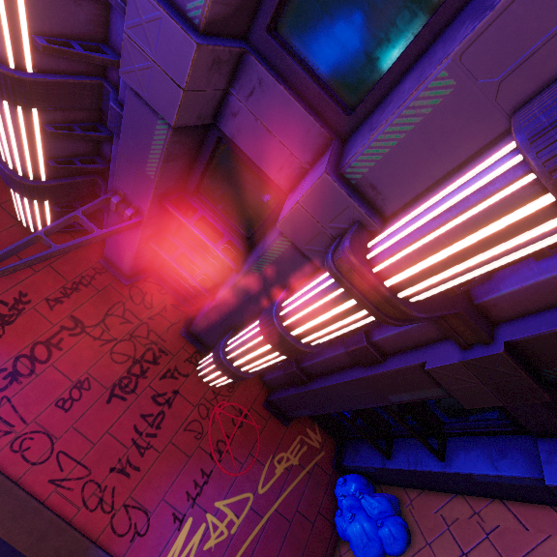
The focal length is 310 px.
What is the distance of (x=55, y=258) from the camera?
235 inches

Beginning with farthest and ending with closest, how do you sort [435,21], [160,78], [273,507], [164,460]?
[273,507], [164,460], [160,78], [435,21]

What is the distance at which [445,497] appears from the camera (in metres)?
5.51

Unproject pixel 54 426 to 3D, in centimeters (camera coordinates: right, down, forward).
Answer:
(-369, 245, 486)

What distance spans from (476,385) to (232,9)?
14.6 ft

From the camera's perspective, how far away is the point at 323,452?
714 centimetres

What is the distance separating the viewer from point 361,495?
19.2ft

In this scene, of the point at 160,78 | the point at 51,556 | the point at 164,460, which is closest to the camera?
the point at 160,78

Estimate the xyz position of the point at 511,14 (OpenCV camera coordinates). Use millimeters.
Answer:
(1324, -1501, 1877)

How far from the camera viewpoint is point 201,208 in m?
4.85

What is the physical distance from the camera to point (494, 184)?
6.47 ft

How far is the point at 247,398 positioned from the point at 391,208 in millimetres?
5376

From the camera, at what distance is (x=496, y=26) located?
193 centimetres

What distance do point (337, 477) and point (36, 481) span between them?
19.2 feet

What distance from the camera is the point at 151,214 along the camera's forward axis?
4812 mm

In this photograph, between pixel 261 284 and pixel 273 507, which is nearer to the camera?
pixel 261 284

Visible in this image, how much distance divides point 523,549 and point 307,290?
473cm

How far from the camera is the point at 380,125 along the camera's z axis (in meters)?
2.54

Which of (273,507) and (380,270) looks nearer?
(380,270)

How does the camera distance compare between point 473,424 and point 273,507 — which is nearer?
point 473,424

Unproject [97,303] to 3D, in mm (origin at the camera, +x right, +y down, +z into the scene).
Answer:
(-3622, 499, 6017)

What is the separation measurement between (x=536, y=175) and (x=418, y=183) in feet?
2.95

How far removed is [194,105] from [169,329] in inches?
182
